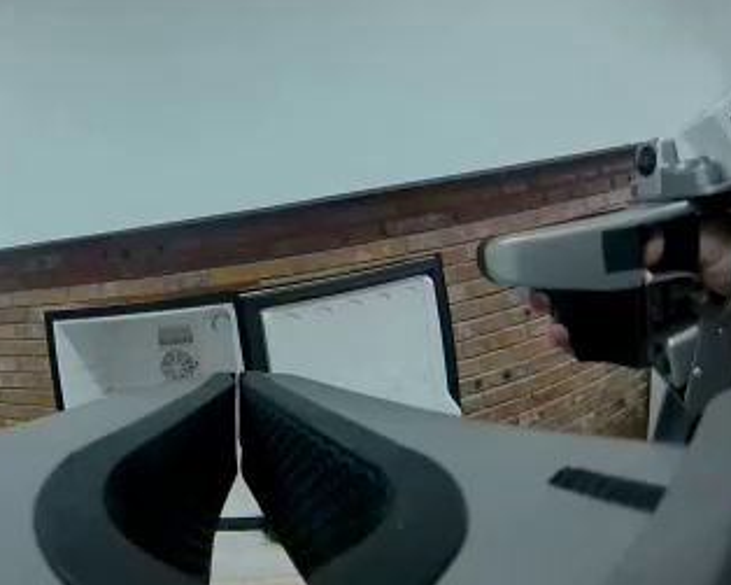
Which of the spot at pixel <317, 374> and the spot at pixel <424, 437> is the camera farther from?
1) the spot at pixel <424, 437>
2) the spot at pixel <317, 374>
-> 2
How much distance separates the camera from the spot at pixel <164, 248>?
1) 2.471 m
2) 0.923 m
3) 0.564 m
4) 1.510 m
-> 2
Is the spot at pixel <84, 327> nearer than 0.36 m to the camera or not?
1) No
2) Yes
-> 1
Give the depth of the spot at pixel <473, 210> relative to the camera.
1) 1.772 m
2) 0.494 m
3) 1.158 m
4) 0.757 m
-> 3
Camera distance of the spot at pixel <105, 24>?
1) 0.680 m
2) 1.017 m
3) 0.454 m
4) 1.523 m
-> 1
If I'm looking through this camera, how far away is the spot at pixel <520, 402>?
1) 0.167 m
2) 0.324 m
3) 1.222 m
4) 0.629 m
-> 3
